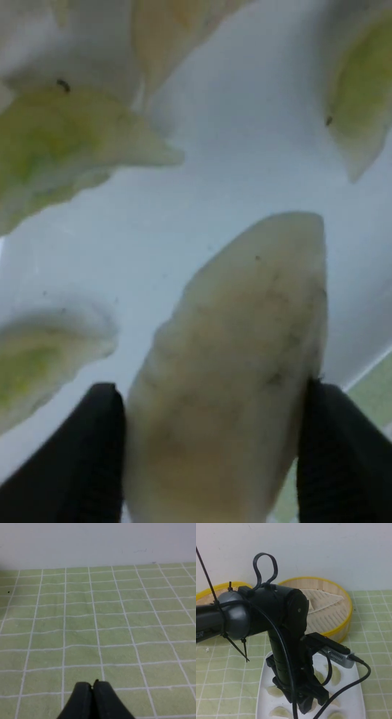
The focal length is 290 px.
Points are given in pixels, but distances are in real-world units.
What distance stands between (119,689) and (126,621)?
0.451 feet

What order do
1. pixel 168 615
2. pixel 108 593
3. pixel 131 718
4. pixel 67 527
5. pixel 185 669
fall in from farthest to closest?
pixel 67 527 → pixel 108 593 → pixel 168 615 → pixel 185 669 → pixel 131 718

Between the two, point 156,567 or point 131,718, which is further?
point 156,567

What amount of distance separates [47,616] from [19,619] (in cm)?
4.4

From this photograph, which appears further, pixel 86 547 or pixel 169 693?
pixel 86 547

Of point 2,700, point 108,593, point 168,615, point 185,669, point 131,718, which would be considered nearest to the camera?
point 131,718

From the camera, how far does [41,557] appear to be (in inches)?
23.77

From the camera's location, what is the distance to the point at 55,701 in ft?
1.018

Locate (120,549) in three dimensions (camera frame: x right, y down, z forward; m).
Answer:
(0.046, -0.147, 0.606)

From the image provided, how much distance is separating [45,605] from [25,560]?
17.4 cm

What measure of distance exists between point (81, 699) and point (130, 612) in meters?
0.371

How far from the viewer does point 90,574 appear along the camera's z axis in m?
0.589

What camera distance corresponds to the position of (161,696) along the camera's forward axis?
31.8 centimetres

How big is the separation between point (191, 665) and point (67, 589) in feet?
0.872

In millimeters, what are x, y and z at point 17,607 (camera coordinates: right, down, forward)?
(-133, -22, 477)

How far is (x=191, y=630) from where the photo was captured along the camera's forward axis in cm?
42.1

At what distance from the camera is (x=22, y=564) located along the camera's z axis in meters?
0.611

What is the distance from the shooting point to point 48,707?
30.4 cm

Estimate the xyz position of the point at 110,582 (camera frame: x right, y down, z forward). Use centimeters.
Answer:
(2.4, -7.3, 55.6)

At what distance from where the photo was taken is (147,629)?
42.2 cm

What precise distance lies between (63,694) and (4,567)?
1.270 ft

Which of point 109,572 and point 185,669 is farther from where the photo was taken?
point 109,572

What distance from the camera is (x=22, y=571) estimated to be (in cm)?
60.4
